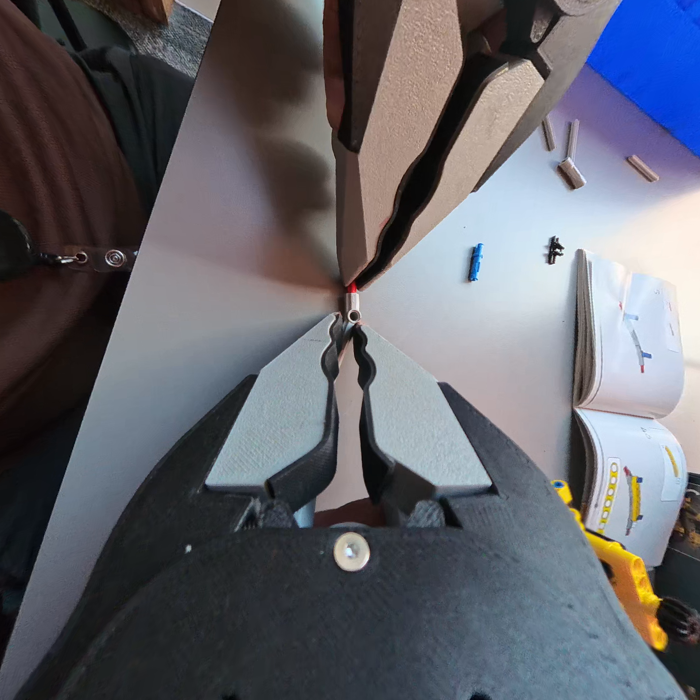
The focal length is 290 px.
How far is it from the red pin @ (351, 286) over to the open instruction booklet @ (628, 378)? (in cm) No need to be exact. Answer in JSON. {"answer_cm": 21}
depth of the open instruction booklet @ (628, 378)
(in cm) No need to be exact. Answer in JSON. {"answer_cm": 21}
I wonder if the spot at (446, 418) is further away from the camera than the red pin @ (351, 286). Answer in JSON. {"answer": false}
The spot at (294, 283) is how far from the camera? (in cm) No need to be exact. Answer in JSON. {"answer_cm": 15}
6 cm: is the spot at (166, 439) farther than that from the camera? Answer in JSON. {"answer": true}
